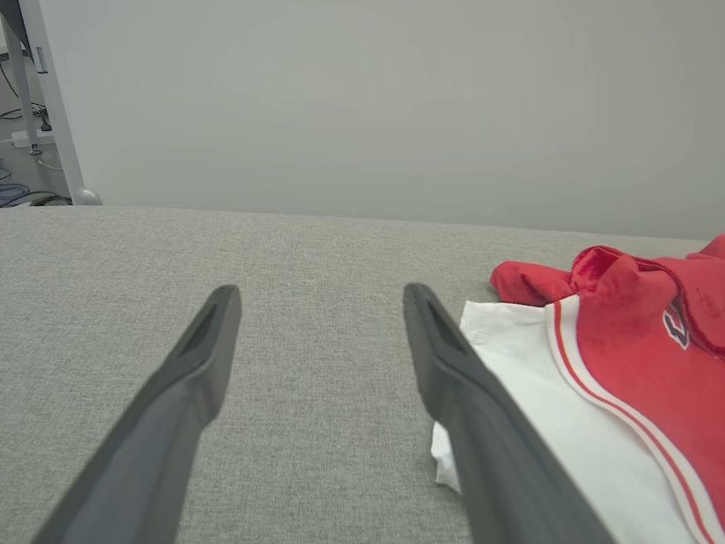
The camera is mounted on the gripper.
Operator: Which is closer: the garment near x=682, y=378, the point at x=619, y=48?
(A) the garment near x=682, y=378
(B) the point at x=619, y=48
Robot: A
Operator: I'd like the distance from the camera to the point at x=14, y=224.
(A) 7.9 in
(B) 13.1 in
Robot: B
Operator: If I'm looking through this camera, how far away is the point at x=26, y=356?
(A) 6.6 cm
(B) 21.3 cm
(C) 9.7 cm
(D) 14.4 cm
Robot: B
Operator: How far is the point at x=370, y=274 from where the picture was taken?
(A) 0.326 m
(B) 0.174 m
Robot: A
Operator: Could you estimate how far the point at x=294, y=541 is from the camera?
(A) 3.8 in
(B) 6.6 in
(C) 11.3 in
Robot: B
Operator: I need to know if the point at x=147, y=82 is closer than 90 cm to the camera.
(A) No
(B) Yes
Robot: B
